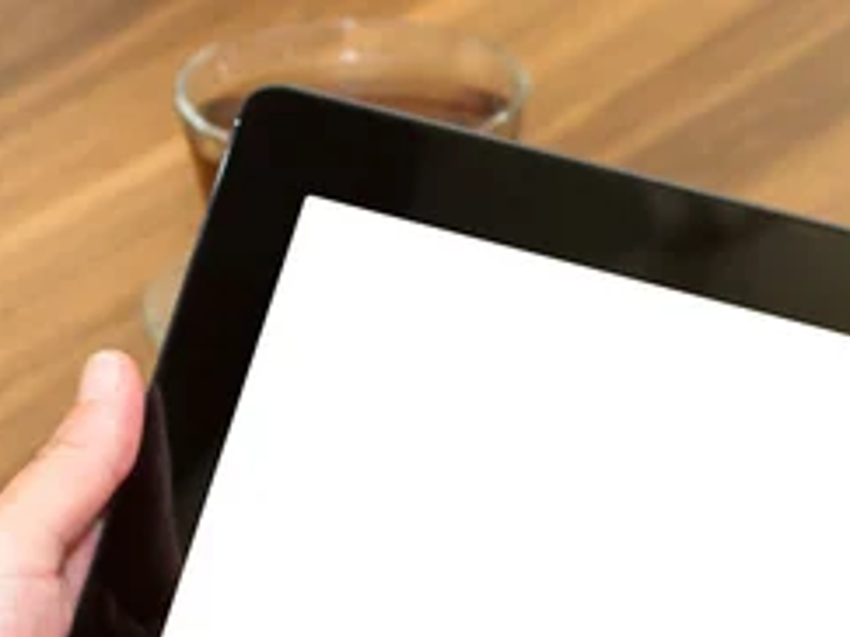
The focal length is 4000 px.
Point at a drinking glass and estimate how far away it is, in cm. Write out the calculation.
Location: (341, 75)
Edges: (187, 141), (498, 47)
Size in the image = sqrt((498 - 187)^2 + (141 - 47)^2) = 325 px
Real size: about 8.6 cm
Depth = focal length * real size / size in the image = 4000 * 8.6 / 325 = 105.8 cm
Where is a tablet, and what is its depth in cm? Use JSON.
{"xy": [715, 617], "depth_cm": 80.1}
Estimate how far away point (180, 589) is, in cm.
84.1
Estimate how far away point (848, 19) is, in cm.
118.3
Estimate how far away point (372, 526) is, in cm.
82.8
